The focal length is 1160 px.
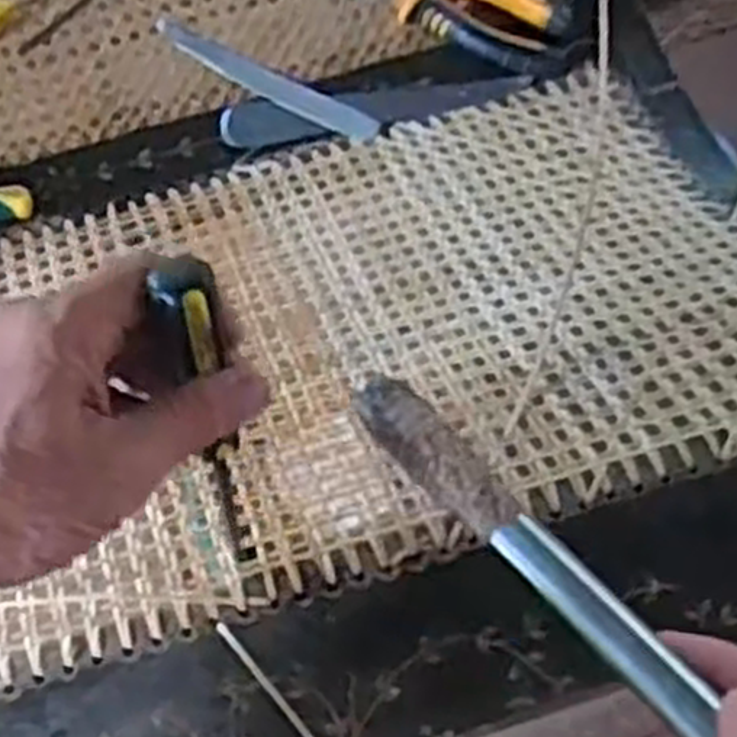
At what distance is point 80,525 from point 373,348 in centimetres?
25.2

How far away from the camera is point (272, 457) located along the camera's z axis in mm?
527

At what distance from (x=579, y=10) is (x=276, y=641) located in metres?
0.460

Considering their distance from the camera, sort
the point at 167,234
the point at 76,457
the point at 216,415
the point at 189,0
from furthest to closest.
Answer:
1. the point at 189,0
2. the point at 167,234
3. the point at 216,415
4. the point at 76,457

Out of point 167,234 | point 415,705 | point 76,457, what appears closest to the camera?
point 76,457

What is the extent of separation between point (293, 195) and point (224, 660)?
0.992ft

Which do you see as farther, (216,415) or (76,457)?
(216,415)

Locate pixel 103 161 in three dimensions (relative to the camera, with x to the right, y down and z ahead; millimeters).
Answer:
(-157, -122, 685)

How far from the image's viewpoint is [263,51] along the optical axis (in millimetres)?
721

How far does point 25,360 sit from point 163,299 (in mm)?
48

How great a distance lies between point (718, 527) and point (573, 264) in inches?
6.75

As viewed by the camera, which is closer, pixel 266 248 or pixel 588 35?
pixel 266 248

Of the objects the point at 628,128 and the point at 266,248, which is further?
the point at 628,128

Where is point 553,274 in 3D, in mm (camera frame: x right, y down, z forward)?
(95, -48, 611)

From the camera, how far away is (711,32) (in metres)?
1.637

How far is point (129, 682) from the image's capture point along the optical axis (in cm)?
45.7

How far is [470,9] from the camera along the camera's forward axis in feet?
2.409

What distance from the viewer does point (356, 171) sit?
26.91 inches

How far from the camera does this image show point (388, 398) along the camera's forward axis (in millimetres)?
457

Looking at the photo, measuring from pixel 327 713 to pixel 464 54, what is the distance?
0.425 metres

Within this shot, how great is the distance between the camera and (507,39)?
732mm

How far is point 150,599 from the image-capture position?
474 millimetres

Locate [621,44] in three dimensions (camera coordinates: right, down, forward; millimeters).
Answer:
(152, -195, 731)
